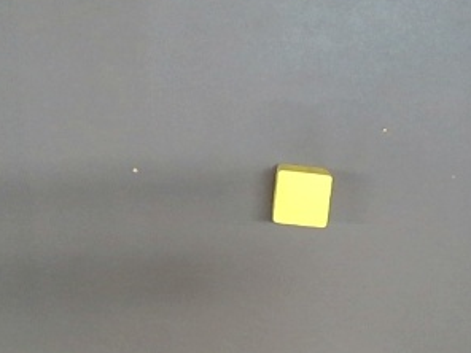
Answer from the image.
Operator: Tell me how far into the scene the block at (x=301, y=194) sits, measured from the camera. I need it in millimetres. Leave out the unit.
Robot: 564
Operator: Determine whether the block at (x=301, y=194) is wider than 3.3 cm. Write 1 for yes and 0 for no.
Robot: 1
